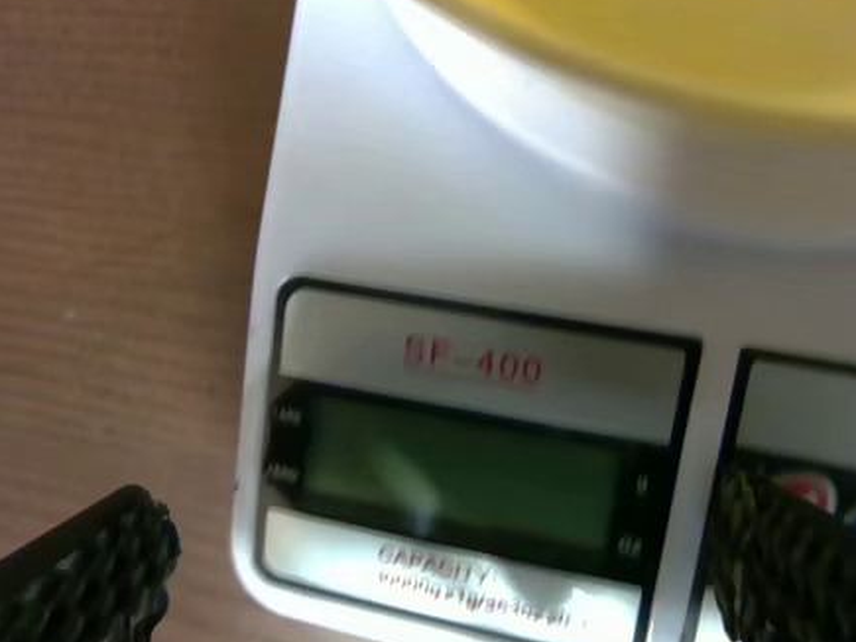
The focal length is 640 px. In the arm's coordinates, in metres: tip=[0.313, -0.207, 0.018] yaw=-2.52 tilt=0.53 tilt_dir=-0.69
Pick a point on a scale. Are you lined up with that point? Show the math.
Scale: pixel (524, 353)
Spot straight below the gripper: (444, 502)
Offset right in the picture ~ 0.013 m
Offset up in the picture ~ 0.025 m
Picture right, in the arm's axes = (cos(yaw), sin(yaw)) = (cos(-2.52), sin(-2.52)) = (-0.813, -0.582)
Picture up, in the arm's axes = (-sin(yaw), cos(yaw)) = (0.582, -0.813)
Move = offset right * picture right + offset up * picture up = 0.013 * (-0.813, -0.582) + 0.025 * (0.582, -0.813) = (0.004, -0.028) m
Goal = tip + move = (0.313, -0.207) + (0.004, -0.028) = (0.317, -0.235) m
Length of the move = sqrt(0.004**2 + (-0.028)**2) = 0.028 m
Lined up (within 0.02 m)? 0.028 >= 0.02, so no
